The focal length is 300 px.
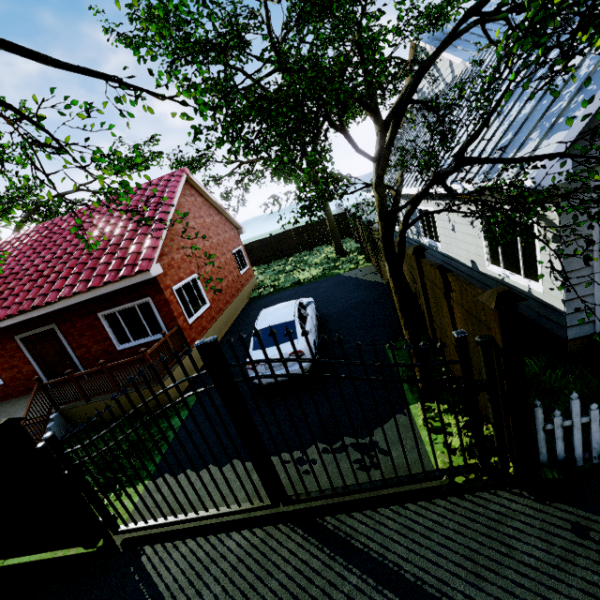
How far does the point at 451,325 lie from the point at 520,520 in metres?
2.73

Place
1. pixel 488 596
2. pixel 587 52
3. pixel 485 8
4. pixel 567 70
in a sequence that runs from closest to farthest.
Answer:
pixel 567 70, pixel 488 596, pixel 587 52, pixel 485 8

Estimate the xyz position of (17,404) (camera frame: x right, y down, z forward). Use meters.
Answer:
(-9.99, 3.69, 10.60)

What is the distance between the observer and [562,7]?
1894 millimetres

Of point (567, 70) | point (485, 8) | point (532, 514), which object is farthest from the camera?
point (485, 8)

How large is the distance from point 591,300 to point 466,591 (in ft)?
15.4

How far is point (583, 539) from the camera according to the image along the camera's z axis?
319 centimetres

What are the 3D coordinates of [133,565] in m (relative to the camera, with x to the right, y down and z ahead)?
(-2.52, 4.02, 4.54)

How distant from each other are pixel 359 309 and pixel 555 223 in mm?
6339

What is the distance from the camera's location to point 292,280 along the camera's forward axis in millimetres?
17062

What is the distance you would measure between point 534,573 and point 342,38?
24.9 feet

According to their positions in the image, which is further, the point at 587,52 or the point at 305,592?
the point at 587,52

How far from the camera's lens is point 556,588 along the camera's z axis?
115 inches

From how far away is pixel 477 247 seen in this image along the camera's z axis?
7.57 meters

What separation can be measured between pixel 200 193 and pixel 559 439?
597 inches

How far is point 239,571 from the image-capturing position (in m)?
3.99

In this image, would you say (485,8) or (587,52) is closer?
(587,52)

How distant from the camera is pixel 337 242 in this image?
19.5 meters

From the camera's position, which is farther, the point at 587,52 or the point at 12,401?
the point at 12,401

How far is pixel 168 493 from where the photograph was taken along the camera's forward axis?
221 inches

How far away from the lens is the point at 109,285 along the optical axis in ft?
29.1

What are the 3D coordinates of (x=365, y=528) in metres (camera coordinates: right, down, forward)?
(0.87, 3.03, 3.99)

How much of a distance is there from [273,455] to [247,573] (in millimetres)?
1831
